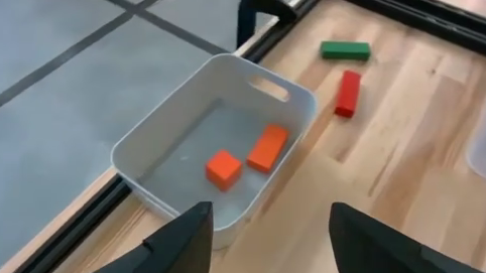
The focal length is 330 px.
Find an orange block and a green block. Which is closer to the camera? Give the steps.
Orange block: pixel (223, 167), depth ≈ 36.2 cm
Green block: pixel (336, 49), depth ≈ 50.3 cm
Depths: 36.2 < 50.3
Closer to the camera: orange block
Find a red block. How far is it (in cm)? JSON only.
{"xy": [351, 79], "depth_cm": 46.9}
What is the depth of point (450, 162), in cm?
41.2
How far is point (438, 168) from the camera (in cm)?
40.6
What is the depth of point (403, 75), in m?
0.495
